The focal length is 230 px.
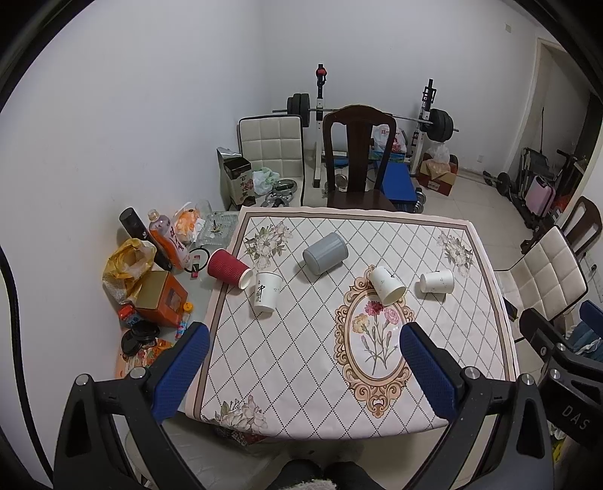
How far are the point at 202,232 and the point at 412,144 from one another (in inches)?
84.91

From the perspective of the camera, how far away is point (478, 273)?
0.61m

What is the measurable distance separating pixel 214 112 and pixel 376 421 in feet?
4.40

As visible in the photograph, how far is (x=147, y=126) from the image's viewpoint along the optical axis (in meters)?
0.52

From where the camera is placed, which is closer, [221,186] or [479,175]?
[221,186]

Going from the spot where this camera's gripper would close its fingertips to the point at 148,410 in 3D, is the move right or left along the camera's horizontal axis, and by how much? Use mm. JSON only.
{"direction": "left", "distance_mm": 51}

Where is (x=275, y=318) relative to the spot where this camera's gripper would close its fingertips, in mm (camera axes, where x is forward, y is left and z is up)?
(435, 68, -124)

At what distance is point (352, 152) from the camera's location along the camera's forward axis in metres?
1.20

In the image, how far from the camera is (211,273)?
1.939ft

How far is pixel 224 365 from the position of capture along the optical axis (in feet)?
1.61

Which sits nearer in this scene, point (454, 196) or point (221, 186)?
point (221, 186)

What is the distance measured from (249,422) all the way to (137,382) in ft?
1.55

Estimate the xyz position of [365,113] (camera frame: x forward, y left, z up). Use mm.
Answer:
(1044, -336, 765)

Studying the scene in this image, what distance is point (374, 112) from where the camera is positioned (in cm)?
103.7

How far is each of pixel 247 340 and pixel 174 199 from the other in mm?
598

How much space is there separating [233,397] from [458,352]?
57.1cm

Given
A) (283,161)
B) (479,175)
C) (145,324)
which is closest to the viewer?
(145,324)

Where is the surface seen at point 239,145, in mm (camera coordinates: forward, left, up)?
(1324, 408, 705)

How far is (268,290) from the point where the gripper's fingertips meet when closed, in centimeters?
43.3

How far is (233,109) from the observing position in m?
1.12

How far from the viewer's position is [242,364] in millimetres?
493

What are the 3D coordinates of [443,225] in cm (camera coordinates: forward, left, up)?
(74.1, -52.3, 11.2)

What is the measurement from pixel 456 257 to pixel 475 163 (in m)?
2.44

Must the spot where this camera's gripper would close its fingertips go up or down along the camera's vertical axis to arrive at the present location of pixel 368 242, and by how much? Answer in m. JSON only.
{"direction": "up", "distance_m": 0.075}

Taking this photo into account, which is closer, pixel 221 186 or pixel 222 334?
pixel 222 334

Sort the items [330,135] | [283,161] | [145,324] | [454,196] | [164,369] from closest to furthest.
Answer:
[164,369] → [145,324] → [330,135] → [283,161] → [454,196]

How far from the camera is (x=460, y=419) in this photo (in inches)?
1.85
